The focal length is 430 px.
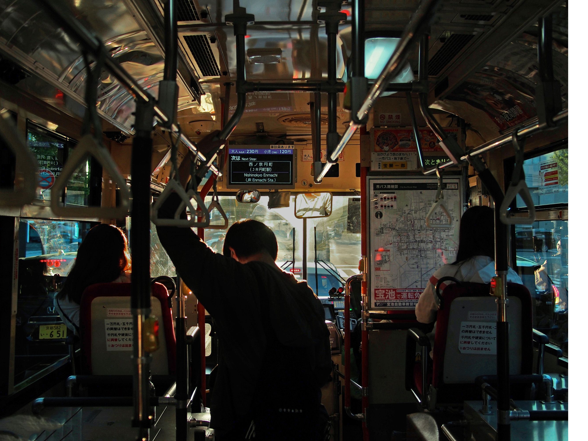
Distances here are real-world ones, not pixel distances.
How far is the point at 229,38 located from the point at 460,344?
2.22m

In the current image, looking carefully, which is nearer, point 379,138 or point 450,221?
point 450,221

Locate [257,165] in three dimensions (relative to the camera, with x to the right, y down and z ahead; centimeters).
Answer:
(-34, -52, 407)

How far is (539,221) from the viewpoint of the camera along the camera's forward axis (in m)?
3.32

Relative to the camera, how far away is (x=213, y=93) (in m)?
3.54

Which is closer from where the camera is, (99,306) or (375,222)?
(99,306)

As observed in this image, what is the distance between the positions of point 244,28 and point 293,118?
2.45 meters

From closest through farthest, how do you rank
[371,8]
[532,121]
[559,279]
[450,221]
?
[532,121] → [450,221] → [371,8] → [559,279]

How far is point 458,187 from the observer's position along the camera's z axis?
369cm

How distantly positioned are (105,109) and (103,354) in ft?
5.50

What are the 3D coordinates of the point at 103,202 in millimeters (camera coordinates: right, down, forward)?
(-1681, -157, 3766)

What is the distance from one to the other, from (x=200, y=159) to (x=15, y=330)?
1.73 m

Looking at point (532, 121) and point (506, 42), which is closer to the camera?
point (532, 121)

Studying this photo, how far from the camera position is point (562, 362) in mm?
3190

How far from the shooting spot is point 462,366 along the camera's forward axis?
101 inches

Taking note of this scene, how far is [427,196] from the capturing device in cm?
367

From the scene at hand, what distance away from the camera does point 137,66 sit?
8.82 ft

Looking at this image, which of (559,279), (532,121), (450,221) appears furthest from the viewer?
(559,279)

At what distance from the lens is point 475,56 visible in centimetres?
267

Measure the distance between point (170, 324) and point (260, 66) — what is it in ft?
5.71

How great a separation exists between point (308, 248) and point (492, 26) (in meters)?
3.96

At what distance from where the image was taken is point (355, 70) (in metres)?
1.19

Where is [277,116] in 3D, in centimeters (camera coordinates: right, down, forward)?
(-16, -106, 439)
